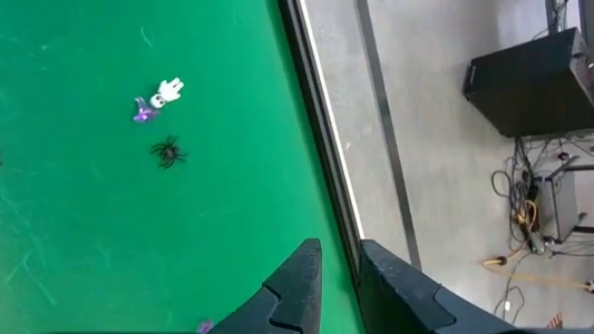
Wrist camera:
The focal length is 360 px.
### Should the hand be moved left or right to match up with the black spider at [165, 149]?
[A] left [B] right
[A]

### How far ahead of the fingertips is the black spider at [165, 149], measured along the gripper's pointing direction?
[A] 0.16 m [B] 0.25 m
[B]

